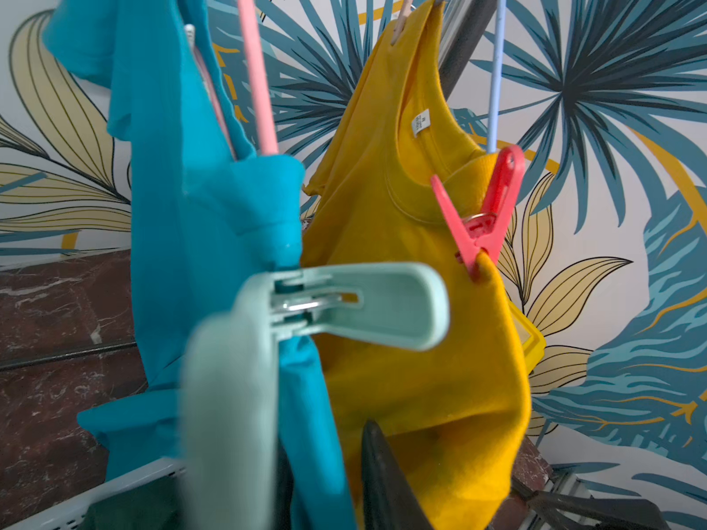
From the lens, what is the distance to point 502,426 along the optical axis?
128 mm

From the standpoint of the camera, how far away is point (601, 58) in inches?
18.51

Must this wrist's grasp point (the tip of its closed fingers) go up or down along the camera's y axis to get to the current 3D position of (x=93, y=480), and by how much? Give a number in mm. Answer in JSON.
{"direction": "down", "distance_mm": 193}

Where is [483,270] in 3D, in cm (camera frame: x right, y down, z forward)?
(5.9, 0.2, 14.3)

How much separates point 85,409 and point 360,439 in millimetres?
412

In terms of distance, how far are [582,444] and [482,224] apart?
0.666 m

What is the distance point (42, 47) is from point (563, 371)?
905mm

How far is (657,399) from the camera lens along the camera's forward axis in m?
0.503

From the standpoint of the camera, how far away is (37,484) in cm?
30.9

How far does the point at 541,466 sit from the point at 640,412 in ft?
0.630

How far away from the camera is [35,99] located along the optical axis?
0.334 m

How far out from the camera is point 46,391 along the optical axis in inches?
14.08

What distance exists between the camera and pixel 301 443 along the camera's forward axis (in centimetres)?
7.1

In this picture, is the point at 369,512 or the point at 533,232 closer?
the point at 369,512

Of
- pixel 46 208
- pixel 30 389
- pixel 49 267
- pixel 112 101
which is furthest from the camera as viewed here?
pixel 49 267

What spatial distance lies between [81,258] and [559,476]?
0.971 metres

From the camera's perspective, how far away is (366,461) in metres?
0.080

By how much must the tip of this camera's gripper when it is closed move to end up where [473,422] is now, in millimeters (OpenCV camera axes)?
(61, 16, 43)

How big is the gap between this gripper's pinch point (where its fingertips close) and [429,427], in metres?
0.084

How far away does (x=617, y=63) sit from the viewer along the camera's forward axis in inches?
18.09

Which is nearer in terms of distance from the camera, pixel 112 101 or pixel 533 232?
pixel 112 101

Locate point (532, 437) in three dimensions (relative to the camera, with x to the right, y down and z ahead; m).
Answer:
(0.379, 0.346, 0.671)

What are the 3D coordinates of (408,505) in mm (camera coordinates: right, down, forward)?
(11, 48, 64)

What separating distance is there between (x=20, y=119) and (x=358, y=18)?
513mm

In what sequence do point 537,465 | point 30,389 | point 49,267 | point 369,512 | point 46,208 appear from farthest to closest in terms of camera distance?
point 537,465
point 49,267
point 46,208
point 30,389
point 369,512

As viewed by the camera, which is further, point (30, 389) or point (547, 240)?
point (547, 240)

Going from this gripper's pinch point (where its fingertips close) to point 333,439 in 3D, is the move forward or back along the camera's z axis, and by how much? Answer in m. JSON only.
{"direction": "back", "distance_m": 0.019}
